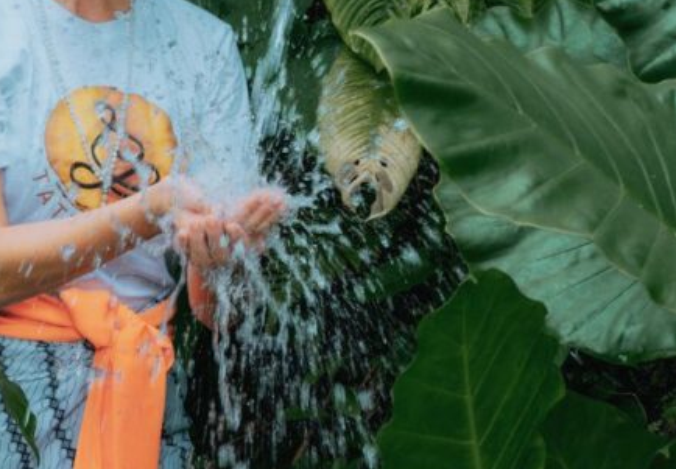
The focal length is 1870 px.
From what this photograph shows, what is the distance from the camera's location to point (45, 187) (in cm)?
200

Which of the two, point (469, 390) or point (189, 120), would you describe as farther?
point (189, 120)

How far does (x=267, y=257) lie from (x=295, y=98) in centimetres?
25

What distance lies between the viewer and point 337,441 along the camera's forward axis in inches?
115

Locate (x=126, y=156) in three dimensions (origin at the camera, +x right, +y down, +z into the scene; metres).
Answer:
(-0.23, -0.08, 2.01)

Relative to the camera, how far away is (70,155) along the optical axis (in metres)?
2.00

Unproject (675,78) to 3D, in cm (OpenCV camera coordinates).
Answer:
(26, -12, 146)

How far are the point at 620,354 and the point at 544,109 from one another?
1.19ft

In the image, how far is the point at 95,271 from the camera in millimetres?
2041

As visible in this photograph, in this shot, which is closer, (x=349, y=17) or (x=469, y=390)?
(x=469, y=390)

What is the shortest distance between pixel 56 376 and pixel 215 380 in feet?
2.18

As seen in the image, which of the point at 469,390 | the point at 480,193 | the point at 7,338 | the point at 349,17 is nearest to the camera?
the point at 480,193

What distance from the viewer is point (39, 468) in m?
2.08

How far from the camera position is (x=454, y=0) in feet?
7.85

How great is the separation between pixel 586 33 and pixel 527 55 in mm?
629

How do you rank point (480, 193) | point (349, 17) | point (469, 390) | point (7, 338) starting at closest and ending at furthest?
point (480, 193)
point (469, 390)
point (7, 338)
point (349, 17)

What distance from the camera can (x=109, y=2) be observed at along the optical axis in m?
2.12

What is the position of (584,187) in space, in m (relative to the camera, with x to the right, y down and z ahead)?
(0.15, -0.03, 1.13)

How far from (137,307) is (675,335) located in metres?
0.79

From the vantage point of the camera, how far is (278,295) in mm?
2612

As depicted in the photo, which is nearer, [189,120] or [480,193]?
[480,193]

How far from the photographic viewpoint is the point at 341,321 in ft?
9.14

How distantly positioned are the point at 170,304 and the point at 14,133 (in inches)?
10.7
